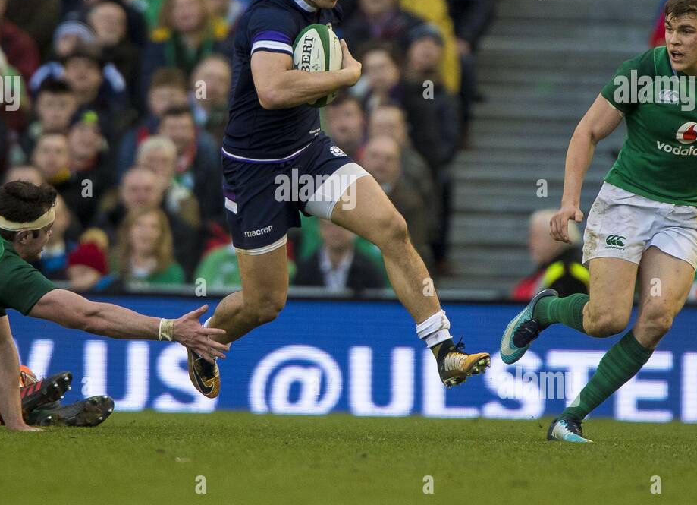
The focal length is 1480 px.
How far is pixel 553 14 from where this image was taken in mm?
15796

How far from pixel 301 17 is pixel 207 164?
4942 mm

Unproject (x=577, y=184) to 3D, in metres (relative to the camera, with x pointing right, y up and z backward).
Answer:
(1.28, 0.38, -8.34)

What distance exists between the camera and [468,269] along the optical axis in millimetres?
13831

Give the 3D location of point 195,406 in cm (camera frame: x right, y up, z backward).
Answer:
(-117, -117, -1131)

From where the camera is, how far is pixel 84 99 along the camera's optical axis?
14048 millimetres

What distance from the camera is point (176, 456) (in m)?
7.35

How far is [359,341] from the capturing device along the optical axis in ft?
37.3

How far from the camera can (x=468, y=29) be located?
1443 centimetres

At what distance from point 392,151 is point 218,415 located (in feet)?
9.79

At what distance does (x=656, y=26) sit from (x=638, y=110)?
600 centimetres

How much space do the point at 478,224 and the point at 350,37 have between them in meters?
2.15

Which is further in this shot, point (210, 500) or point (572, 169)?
point (572, 169)

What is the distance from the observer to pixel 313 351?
11.4 meters

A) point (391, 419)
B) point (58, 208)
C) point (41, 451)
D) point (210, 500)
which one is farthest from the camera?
point (58, 208)

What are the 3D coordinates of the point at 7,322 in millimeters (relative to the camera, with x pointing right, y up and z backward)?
(-1889, -386, -8180)

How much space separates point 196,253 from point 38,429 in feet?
15.1

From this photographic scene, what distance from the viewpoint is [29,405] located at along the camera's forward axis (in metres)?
8.59

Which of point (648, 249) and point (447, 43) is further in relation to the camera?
point (447, 43)

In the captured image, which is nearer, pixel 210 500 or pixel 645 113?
pixel 210 500

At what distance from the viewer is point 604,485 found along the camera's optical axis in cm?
668

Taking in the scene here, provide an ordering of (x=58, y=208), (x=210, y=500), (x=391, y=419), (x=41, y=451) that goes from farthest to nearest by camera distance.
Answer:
(x=58, y=208) → (x=391, y=419) → (x=41, y=451) → (x=210, y=500)

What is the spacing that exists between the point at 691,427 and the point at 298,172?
12.1ft
